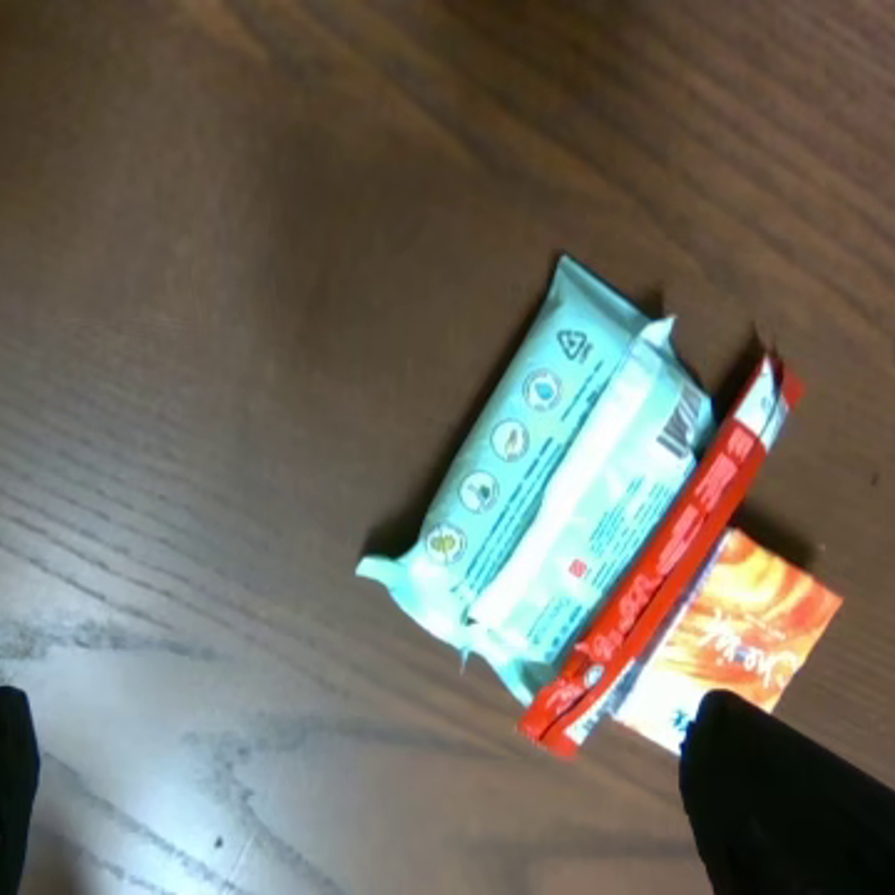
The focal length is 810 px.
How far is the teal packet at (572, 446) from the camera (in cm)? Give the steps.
Real span ≈ 12.4 cm
Edge pixels: (444, 641), (655, 321)
Apparent span = √((655 − 444)² + (641 − 321)²) = 383 px
Distance = focal length × real span ÷ apparent span = 810 × 12.4 ÷ 383 = 26.2 cm
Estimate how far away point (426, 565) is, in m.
0.25
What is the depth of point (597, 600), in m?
0.26
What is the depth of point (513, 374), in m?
0.26
